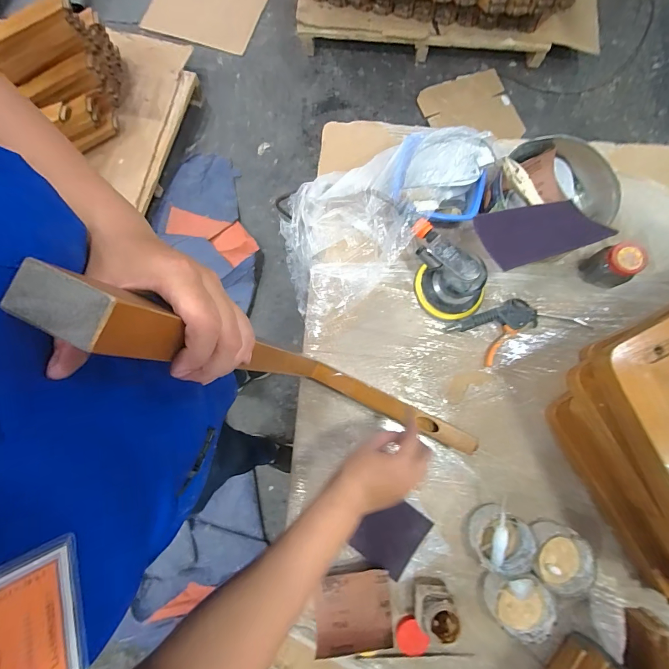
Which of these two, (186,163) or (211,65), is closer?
(186,163)

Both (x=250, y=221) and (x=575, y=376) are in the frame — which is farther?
(x=250, y=221)

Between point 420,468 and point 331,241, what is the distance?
39.8 cm

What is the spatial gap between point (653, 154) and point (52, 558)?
94.4cm

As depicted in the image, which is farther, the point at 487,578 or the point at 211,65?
the point at 211,65

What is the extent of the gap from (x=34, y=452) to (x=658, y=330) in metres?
0.555

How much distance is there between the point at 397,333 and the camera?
0.603 m

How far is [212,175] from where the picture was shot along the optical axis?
1442 mm

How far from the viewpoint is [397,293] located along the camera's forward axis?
0.617 metres

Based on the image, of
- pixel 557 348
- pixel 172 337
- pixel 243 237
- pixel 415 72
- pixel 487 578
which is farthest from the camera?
pixel 415 72

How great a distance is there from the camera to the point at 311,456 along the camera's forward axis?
0.565 m

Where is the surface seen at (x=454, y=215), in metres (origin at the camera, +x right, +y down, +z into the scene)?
(0.199, -0.197, 0.590)

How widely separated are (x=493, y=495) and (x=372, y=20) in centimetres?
177.1

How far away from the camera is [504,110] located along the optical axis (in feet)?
4.905

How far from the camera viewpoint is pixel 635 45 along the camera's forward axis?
1543 millimetres

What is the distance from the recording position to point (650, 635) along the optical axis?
437 millimetres

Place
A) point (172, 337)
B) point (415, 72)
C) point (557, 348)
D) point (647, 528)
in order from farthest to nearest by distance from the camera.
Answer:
1. point (415, 72)
2. point (557, 348)
3. point (647, 528)
4. point (172, 337)

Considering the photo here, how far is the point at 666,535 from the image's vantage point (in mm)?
432

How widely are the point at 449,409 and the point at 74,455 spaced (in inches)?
20.21

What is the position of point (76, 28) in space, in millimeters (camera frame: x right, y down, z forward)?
(-863, -1022, 1195)

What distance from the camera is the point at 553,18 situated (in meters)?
1.329

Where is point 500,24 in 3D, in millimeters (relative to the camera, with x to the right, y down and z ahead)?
(635, -1186, 1367)

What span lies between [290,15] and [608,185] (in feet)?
5.381
